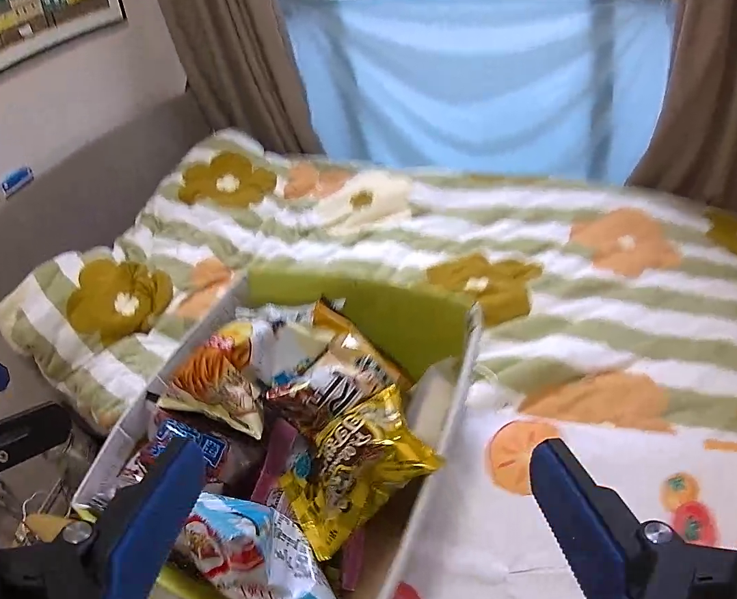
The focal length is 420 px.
From the camera's viewpoint, the farther of the white-blue bag at <260, 553> and the lime-green box at <404, 307> is the lime-green box.
Depth comparison of the yellow bag at <356, 450> and the green-striped flower quilt at <568, 273>: the farther is the green-striped flower quilt.
Seen from the camera, the point at <506, 360> lies at a depth of 69 cm.
In camera coordinates, the point at <692, 267> has a depth of 78 cm.
Along the camera's viewing axis, the orange chip bag at <212, 375> is 31 cm out.
The camera sees the point at <98, 24> at a depth of 103 cm.
From where the picture was taken, the point at <278, 551> is about 22 cm away.
